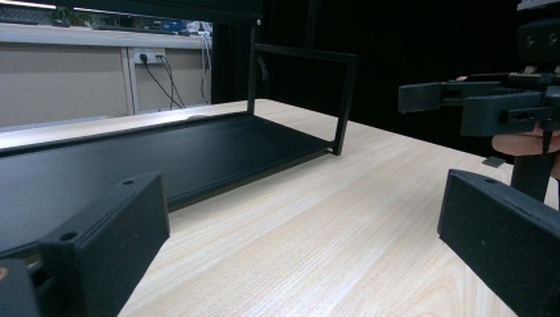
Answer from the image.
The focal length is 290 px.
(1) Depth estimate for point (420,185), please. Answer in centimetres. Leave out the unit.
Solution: 32.2
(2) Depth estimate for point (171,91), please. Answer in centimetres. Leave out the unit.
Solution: 178.4
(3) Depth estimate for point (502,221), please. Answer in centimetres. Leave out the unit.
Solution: 7.3
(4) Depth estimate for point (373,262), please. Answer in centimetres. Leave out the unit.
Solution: 20.1
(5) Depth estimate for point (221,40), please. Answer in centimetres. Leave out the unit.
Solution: 149.8
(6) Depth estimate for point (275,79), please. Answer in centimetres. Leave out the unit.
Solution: 145.7
